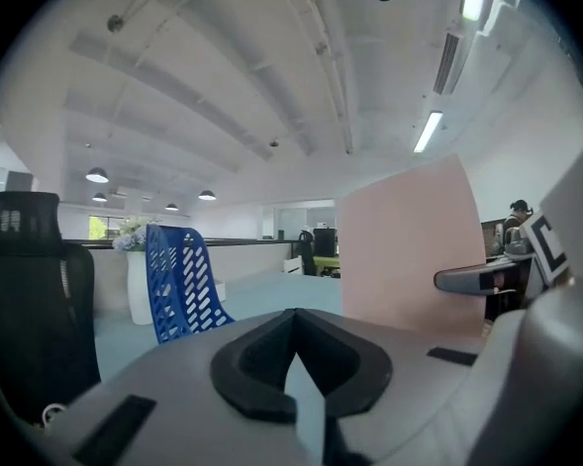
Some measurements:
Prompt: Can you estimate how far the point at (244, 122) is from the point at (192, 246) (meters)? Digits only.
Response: 3.65

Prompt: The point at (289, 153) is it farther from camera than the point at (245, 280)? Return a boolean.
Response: true

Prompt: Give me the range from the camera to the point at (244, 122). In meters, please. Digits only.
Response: 2.81

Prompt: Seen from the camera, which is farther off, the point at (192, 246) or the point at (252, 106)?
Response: point at (252, 106)

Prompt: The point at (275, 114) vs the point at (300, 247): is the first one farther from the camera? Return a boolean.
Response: true

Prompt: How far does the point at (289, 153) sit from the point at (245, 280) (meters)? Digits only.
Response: 4.10

